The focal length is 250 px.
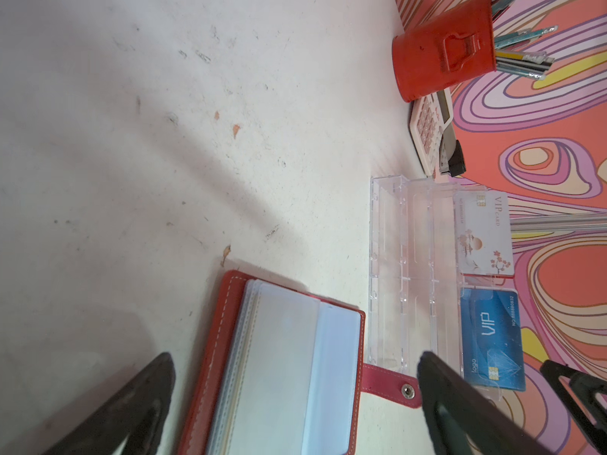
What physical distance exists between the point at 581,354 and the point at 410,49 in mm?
774

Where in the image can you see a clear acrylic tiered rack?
(402, 276)

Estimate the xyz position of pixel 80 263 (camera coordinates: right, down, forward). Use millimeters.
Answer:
(-75, 11, 83)

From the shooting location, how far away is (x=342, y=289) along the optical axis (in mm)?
218

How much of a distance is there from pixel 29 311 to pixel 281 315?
9.9 cm

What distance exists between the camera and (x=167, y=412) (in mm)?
90

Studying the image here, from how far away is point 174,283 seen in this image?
10.8 centimetres

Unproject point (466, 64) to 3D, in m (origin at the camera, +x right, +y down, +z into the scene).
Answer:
(0.209, -0.196, 0.329)

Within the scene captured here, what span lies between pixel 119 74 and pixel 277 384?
0.497 ft

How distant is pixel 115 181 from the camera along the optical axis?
9.2 cm

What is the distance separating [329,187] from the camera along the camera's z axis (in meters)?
0.21

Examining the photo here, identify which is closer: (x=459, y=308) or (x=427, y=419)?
(x=427, y=419)

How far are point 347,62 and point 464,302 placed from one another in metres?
0.26

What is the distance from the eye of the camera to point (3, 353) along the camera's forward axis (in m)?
0.07

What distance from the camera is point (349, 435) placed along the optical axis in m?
0.19

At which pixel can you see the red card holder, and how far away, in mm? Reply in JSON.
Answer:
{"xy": [285, 374], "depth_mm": 142}

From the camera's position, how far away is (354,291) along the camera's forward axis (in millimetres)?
236

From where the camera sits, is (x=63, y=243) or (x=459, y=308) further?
(x=459, y=308)

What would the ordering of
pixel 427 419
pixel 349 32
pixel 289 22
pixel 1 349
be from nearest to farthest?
pixel 1 349, pixel 427 419, pixel 289 22, pixel 349 32
